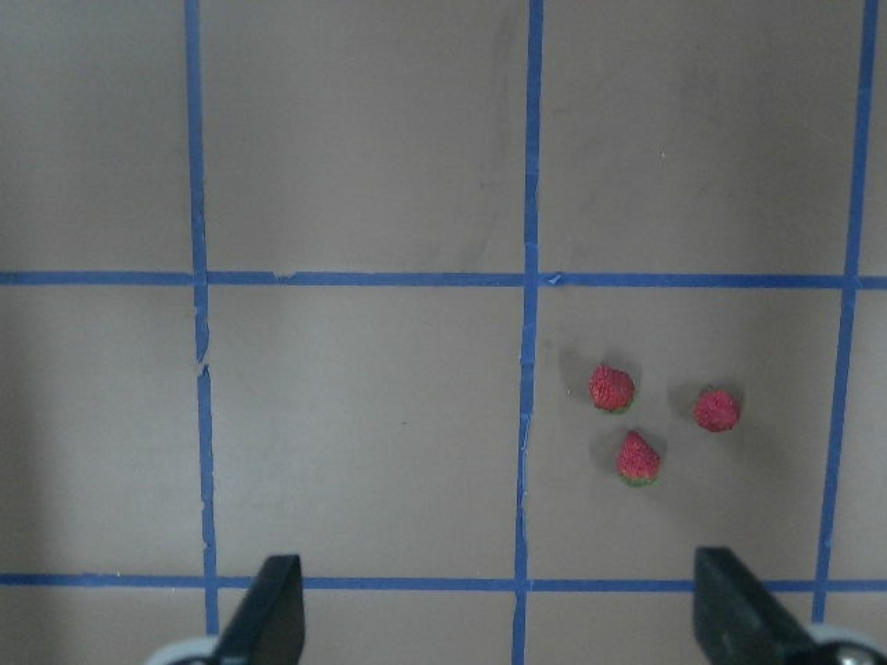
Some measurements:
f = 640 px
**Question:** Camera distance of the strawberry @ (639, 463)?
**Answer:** Roughly 46.7 centimeters.

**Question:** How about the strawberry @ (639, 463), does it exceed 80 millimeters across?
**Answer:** No

